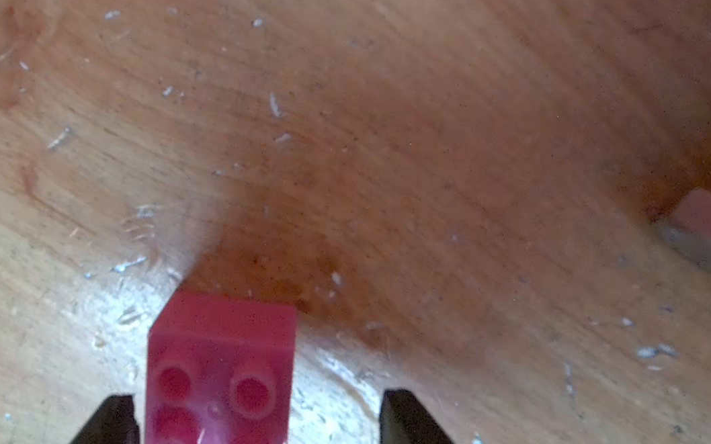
From where this photo was taken, how far away is the pink brick at pixel [221, 394], in centimetres? Just the number.
=> 9
Find the distance between point [683, 142] and the camera. I need it in centimetres. Just the number.
=> 12
Could you estimate how far point [278, 230] is from the camera, in centimetres? Just the number.
=> 11
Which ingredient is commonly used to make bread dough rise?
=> Yeast
Camera distance of point [194, 60], in centimetres? Just the number.
=> 10
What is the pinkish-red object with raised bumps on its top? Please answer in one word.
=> Brick
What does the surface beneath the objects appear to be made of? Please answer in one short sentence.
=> The surface appears to be made of wood.
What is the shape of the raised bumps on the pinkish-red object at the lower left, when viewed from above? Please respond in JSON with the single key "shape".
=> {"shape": "round"}
